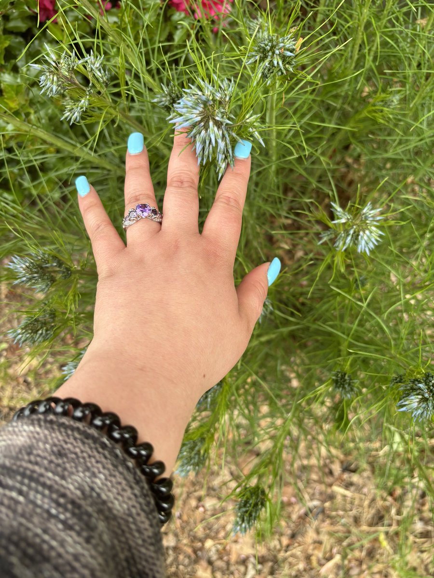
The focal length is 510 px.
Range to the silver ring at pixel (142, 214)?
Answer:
11.2 inches
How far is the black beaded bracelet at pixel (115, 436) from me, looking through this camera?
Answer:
7.9 inches
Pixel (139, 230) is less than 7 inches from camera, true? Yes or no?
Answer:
no
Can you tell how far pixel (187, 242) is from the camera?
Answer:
10.6 inches
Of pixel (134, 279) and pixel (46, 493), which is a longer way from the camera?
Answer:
pixel (134, 279)
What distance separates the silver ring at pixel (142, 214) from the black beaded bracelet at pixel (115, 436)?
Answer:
5.1 inches
